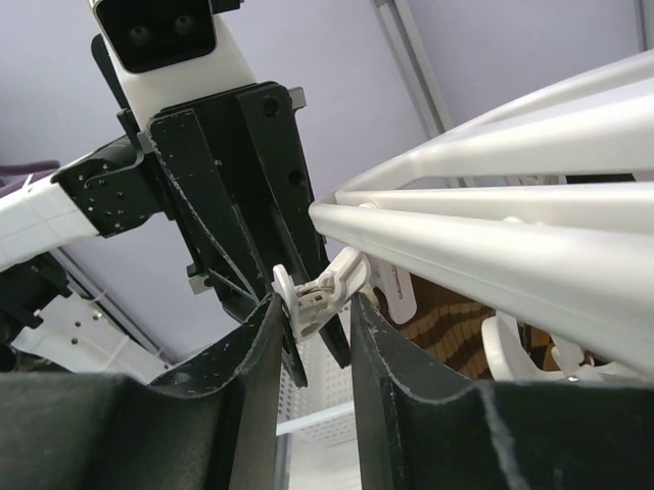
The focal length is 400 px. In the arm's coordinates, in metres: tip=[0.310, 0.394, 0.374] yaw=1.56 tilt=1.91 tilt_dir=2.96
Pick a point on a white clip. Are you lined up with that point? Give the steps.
White clip: at (314, 301)
Going straight down, the gripper lands at: (318, 303)
Gap right in the picture ≈ 0.000 m
Gap up in the picture ≈ -0.002 m
Picture right, in the arm's axes = (cos(yaw), sin(yaw)) = (cos(1.56), sin(1.56)) = (0.011, 1.000)
Picture up, in the arm's axes = (-sin(yaw), cos(yaw)) = (-1.000, 0.011)
Move = gap right · picture right + gap up · picture up = 0.000 · (0.011, 1.000) + (-0.002) · (-1.000, 0.011) = (0.002, 0.000) m
Goal = tip + move = (0.310, 0.394) + (0.002, 0.000) = (0.312, 0.394) m
Distance to move = √(0.002² + 0.000²) = 0.002 m
Lined up (within 0.02 m)? 0.002 < 0.02, so yes
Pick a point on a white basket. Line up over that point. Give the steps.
White basket: at (330, 421)
Going straight down, the gripper lands at: (318, 303)
Gap right in the picture ≈ -0.123 m (measured in the arm's xy plane; from this camera angle, the point appears right of the landing spot)
Gap up in the picture ≈ 0.185 m (measured in the arm's xy plane; from this camera angle, the point appears below the landing spot)
Picture right, in the arm's axes = (cos(yaw), sin(yaw)) = (cos(1.56), sin(1.56)) = (0.011, 1.000)
Picture up, in the arm's axes = (-sin(yaw), cos(yaw)) = (-1.000, 0.011)
Move = gap right · picture right + gap up · picture up = -0.123 · (0.011, 1.000) + 0.185 · (-1.000, 0.011) = (-0.186, -0.121) m
Goal = tip + move = (0.310, 0.394) + (-0.186, -0.121) = (0.124, 0.273) m
Distance to move = √((-0.186)² + (-0.121)²) = 0.222 m
Lined up before moving (within 0.02 m)? 0.222 ≥ 0.02, so no
